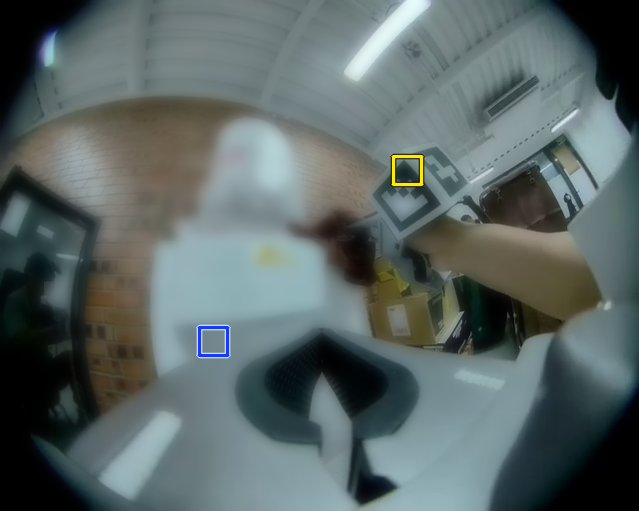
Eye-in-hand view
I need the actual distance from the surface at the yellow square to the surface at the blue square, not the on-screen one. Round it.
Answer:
From the surface at the yellow square to the surface at the blue square it is 11 in.
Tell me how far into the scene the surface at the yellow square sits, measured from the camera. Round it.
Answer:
The surface at the yellow square sits 4 in from the camera.
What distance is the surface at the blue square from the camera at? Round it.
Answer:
The distance from the camera to the surface at the blue square is 6 in.
